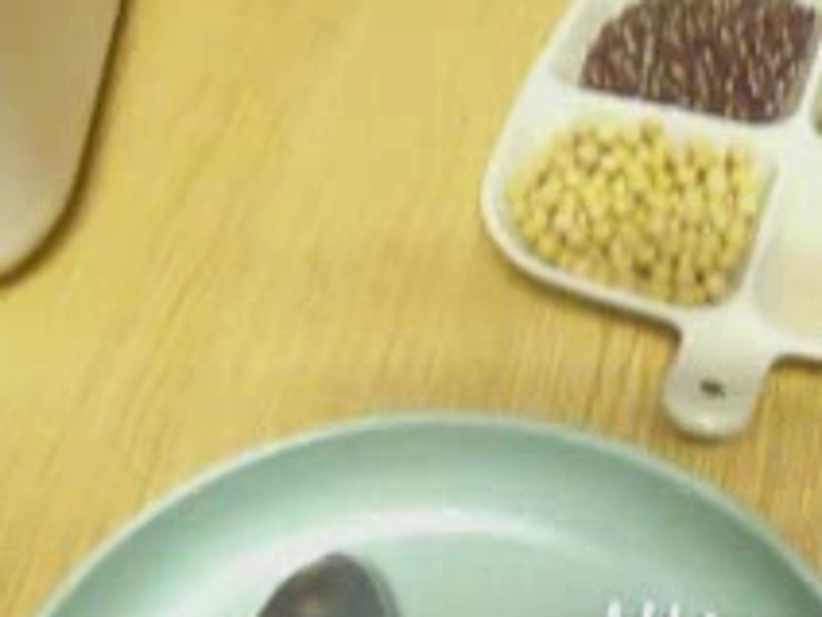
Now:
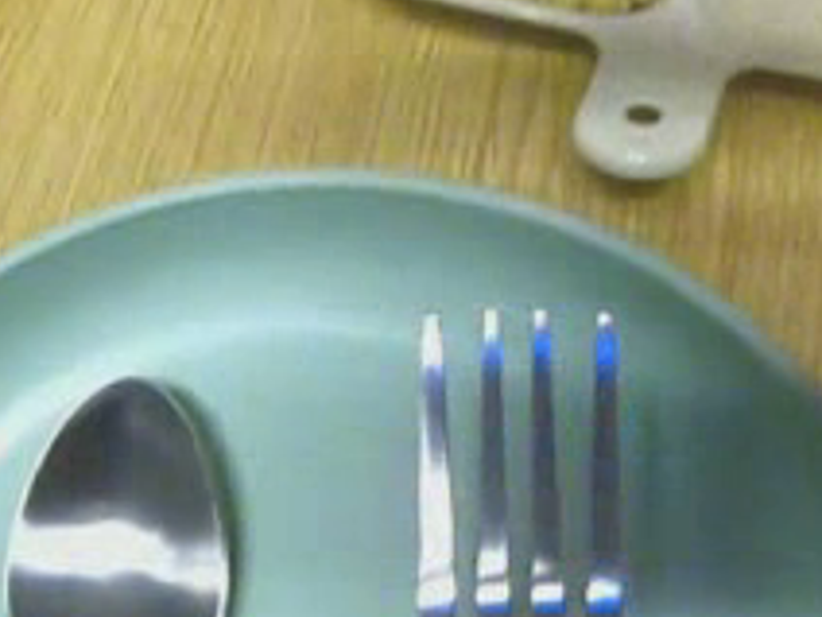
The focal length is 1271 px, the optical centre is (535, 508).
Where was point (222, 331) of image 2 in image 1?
[397, 523]
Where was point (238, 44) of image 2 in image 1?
[408, 299]
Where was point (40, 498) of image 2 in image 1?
out of view
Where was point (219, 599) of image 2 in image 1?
out of view
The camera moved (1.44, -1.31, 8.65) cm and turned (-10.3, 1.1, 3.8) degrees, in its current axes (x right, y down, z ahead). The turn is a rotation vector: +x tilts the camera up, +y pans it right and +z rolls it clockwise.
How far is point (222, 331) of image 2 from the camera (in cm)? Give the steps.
Match in image 1: (397, 523)
Lens distortion: too large to triangulate
Estimated depth: about 21.7 cm
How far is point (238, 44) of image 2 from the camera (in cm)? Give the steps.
Match in image 1: (408, 299)
Lens distortion: too large to triangulate
Estimated depth: about 25.5 cm
